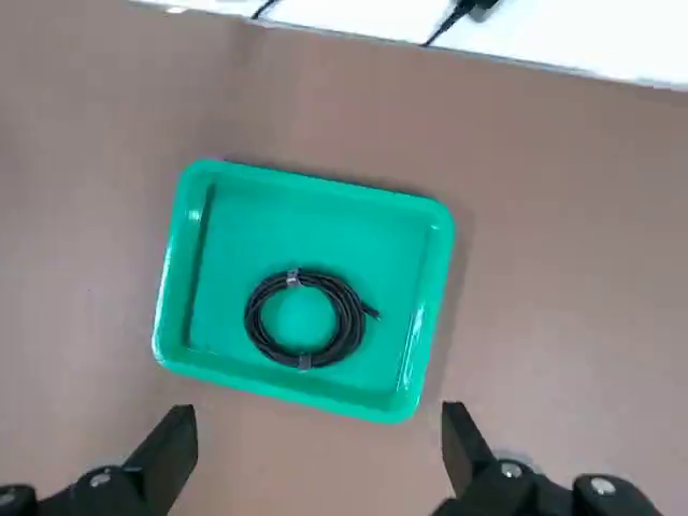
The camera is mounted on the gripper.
Query: Quick one: depth of the small coil at (303, 318) in cm?
Result: 52.0
Query: At what distance from the camera does the surface at (659, 453) appear in cm?
Result: 47.4
Query: Distance of the green tray at (205, 215) relative to the small coil at (303, 318) in cm?
Result: 18.0
